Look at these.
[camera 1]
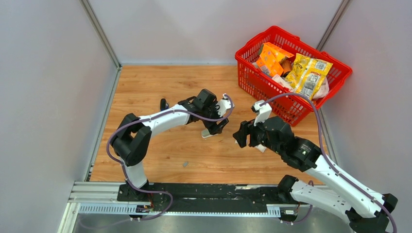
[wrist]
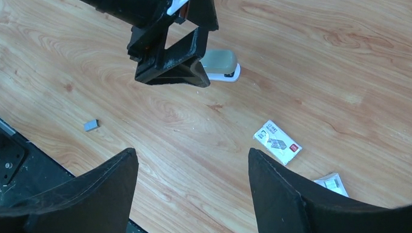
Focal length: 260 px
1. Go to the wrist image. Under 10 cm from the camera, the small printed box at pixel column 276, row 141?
No.
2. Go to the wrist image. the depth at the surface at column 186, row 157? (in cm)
37 cm.
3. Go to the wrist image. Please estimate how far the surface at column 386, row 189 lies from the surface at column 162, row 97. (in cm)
31 cm.
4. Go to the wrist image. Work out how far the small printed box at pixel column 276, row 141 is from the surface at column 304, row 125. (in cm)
5 cm.
